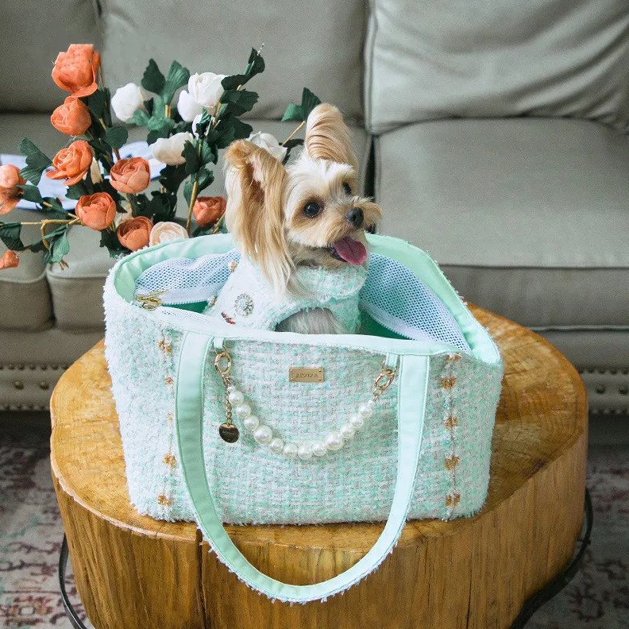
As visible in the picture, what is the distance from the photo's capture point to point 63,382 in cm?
115

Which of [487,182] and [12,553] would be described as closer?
[12,553]

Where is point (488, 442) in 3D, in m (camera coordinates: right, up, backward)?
(0.20, -0.15, -0.87)

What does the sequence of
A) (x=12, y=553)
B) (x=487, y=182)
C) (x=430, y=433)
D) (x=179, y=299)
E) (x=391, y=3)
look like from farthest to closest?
(x=391, y=3) → (x=487, y=182) → (x=12, y=553) → (x=179, y=299) → (x=430, y=433)

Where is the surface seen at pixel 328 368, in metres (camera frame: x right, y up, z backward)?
(0.01, -0.06, -0.78)

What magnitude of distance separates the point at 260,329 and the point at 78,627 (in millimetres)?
521

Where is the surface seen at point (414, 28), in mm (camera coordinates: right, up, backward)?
(263, 747, -1962)

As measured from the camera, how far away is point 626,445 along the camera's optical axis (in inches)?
66.5

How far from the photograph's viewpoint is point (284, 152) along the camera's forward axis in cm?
112

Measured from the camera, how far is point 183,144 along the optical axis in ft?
3.60

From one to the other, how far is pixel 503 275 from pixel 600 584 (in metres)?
0.58

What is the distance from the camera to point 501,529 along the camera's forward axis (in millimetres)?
913

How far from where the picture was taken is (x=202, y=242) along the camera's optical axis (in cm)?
111

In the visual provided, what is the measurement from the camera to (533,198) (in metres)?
1.57

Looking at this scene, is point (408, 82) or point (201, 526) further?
point (408, 82)

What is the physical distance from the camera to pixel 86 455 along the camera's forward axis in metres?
1.02

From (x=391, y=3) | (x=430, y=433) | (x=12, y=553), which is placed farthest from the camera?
(x=391, y=3)

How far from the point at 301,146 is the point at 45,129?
74 centimetres

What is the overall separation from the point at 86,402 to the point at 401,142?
3.71ft

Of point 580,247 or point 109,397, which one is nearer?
point 109,397

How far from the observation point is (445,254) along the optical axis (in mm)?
1432

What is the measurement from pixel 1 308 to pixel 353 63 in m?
1.12

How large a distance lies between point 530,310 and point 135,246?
781 millimetres
